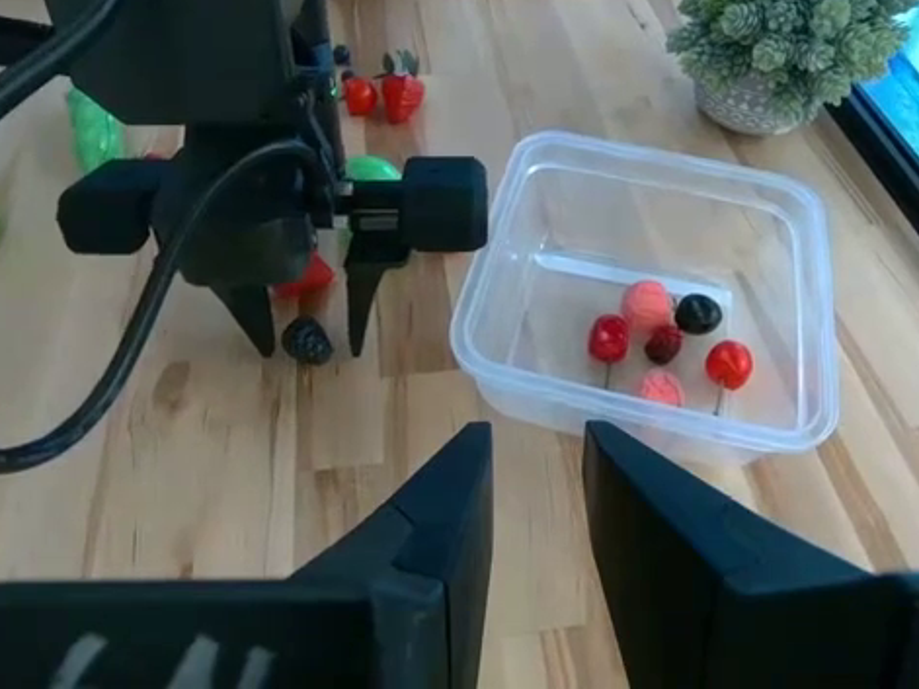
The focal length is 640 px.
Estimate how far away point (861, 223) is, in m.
0.424
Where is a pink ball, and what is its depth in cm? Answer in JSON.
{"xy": [644, 299], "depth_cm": 35.7}
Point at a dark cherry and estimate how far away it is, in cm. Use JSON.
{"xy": [697, 315], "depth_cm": 35.3}
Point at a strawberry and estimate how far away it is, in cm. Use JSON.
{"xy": [402, 84], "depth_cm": 44.4}
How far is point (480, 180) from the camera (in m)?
0.302
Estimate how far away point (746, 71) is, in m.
0.405
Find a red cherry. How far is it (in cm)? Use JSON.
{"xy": [728, 365], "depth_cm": 33.7}
